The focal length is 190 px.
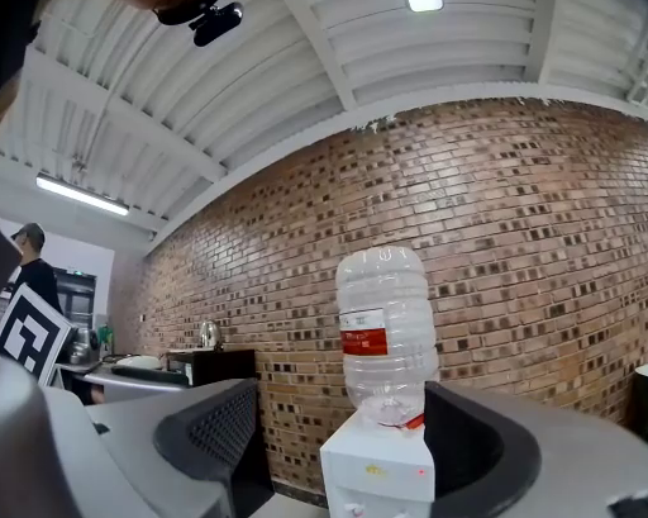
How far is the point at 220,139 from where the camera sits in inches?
65.59

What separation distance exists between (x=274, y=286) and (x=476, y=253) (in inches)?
43.55

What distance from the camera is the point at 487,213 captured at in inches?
28.88

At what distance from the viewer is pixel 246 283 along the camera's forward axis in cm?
127.4

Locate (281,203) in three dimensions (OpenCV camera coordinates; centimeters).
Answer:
(-29.7, -39.4, 132.6)

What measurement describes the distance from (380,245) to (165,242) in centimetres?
280.5

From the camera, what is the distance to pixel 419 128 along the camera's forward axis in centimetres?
103.0

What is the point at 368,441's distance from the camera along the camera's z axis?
309 millimetres

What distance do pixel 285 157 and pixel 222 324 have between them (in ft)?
4.548

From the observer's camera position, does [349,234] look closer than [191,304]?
Yes

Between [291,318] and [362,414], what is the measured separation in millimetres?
721

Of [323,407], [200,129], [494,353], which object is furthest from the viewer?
[200,129]

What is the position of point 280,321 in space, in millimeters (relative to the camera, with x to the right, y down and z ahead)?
(-261, 359, 1066)

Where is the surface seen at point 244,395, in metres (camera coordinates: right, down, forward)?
(-0.037, 0.061, 0.070)

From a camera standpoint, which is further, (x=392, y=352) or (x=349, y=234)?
(x=349, y=234)

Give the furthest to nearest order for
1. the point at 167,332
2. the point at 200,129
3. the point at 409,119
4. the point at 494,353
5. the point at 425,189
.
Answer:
the point at 167,332
the point at 200,129
the point at 409,119
the point at 425,189
the point at 494,353

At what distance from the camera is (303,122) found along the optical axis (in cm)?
161.6

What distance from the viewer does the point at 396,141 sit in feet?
3.514

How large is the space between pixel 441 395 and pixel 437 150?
1272 millimetres

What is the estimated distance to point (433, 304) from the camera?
74.3cm

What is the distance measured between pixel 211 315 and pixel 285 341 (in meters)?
0.762

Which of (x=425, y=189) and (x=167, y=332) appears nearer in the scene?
(x=425, y=189)

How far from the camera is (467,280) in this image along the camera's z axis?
70.3 centimetres
